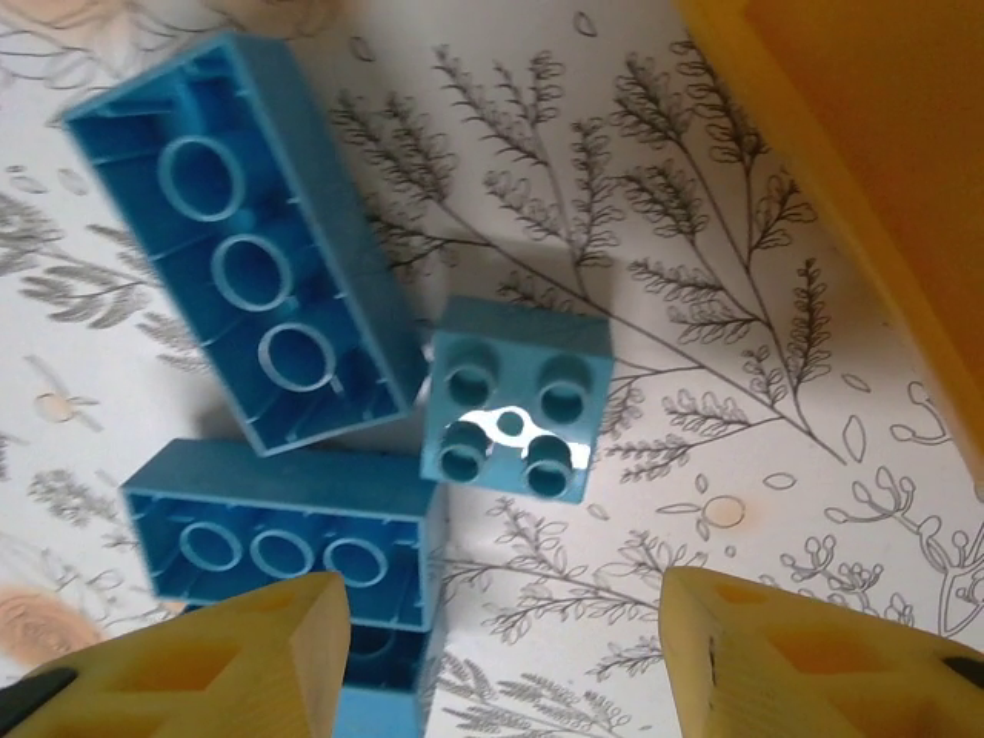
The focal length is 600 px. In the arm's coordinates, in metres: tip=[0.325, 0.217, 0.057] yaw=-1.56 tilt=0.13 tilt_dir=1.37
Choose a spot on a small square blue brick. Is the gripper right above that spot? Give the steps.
Small square blue brick: pixel (515, 400)
Going straight down, the gripper lands at: (517, 506)
Gap right in the image ≈ -0.001 m
Gap up in the image ≈ 0.022 m
Image right, in the arm's axes = (cos(yaw), sin(yaw)) = (cos(-1.56), sin(-1.56)) = (0.011, -1.000)
Image up, in the arm's axes = (-sin(yaw), cos(yaw)) = (1.000, 0.011)
Move = gap right × image right + gap up × image up = -0.001 × (0.011, -1.000) + 0.022 × (1.000, 0.011) = (0.022, 0.001) m
Goal = tip + move = (0.325, 0.217) + (0.022, 0.001) = (0.347, 0.218) m
Length of the move = √(0.022² + 0.001²) = 0.022 m
Lined up (within 0.02 m)? 0.022 ≥ 0.02, so no
